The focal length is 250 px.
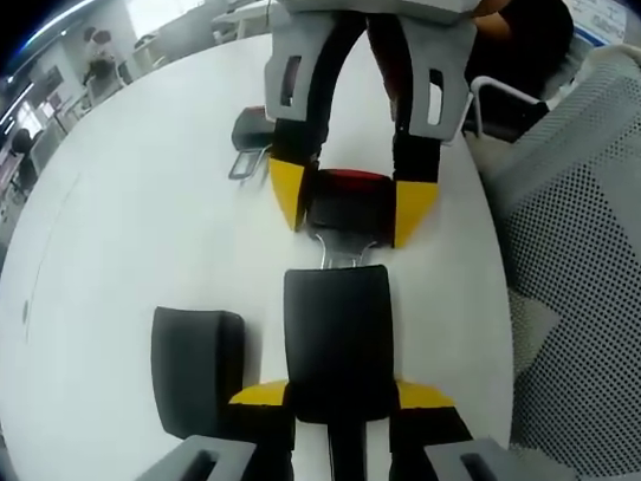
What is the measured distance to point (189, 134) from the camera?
23.1cm

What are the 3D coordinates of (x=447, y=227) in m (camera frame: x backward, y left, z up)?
(-0.156, -0.086, 0.010)

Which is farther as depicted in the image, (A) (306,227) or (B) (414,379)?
(A) (306,227)

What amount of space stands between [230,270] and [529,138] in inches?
9.62

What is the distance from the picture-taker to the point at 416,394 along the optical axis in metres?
0.080

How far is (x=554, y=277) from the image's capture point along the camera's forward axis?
115mm

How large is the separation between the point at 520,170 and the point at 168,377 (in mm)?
275

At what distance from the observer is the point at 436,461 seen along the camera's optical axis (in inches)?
1.59

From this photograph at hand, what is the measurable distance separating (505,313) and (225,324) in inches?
6.55

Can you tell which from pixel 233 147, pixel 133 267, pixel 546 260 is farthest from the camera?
pixel 233 147

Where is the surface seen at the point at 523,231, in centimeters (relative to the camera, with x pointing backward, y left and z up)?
(-14.8, -15.6, 1.1)

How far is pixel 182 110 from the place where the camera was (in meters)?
0.264

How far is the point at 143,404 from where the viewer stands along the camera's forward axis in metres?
0.110

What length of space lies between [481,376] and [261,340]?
13.1 centimetres

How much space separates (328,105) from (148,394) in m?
0.215

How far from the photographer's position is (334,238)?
0.480 feet

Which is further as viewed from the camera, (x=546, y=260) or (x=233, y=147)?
(x=233, y=147)

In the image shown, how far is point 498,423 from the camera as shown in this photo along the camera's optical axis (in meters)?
0.091

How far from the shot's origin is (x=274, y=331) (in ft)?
0.433

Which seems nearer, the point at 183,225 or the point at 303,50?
the point at 303,50

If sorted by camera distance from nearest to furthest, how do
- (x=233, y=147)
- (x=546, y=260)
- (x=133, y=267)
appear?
(x=546, y=260) → (x=133, y=267) → (x=233, y=147)

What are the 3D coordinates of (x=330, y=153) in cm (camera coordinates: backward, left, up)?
(-19.4, -0.7, 7.1)

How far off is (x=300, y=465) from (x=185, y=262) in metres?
0.147
